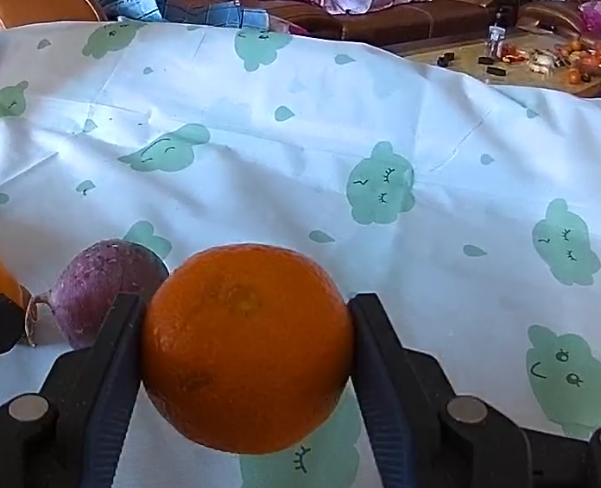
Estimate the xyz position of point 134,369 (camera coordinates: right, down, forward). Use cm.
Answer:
(-3.3, 2.7, 10.4)

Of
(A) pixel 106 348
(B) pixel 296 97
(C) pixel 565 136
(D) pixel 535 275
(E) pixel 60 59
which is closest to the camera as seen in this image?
(A) pixel 106 348

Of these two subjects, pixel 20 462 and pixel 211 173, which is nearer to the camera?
pixel 20 462

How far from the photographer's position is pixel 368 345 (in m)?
0.103

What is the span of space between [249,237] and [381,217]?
0.079 meters

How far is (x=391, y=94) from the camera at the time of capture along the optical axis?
345mm

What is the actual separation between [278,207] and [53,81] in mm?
236

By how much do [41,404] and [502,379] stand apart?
0.185 m

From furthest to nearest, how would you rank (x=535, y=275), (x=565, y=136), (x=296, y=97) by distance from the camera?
(x=296, y=97) > (x=565, y=136) > (x=535, y=275)

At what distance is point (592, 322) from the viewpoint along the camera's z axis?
237 mm

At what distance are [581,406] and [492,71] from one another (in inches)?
62.79

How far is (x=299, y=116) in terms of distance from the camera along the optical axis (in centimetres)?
35.7

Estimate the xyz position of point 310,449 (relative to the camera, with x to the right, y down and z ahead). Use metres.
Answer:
(0.005, 0.074, 0.179)

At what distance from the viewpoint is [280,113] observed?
1.182 ft

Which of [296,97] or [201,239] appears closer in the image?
[201,239]

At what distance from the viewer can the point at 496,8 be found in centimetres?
297.3

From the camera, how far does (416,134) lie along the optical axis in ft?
1.104

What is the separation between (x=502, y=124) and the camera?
0.325 m

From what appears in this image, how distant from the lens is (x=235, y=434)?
0.326 ft

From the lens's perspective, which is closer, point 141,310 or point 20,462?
point 20,462

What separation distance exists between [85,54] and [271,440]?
39.3 cm

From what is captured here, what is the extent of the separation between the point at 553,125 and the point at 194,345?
0.302m

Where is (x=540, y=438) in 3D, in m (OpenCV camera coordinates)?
(0.041, 0.034, 0.080)
